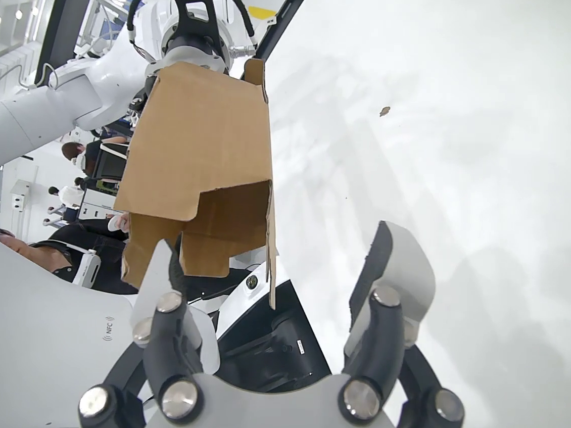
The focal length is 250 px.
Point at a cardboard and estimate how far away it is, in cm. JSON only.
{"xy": [198, 177], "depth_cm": 13.2}
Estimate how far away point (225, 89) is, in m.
0.18
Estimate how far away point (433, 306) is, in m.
0.22
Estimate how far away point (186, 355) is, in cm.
6.9
